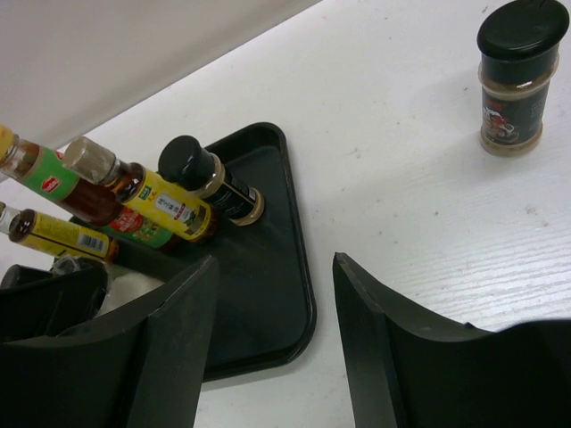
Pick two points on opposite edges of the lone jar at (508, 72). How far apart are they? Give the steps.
Physical size ≈ 4.0 cm
Endpoints: (479, 65), (548, 83)
Apparent size = √((548 - 479)² + (83 - 65)²) = 71 px
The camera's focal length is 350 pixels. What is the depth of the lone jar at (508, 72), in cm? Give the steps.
Distance from the camera = focal length · physical size / apparent size = 350 · 4.0 / 71 = 19.7 cm
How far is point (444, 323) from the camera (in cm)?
7.5
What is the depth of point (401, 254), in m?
0.271
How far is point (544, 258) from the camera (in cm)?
22.8
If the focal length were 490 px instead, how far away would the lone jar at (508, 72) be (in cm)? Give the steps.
Distance from the camera = focal length · physical size / apparent size = 490 · 4.0 / 71 = 27.6 cm
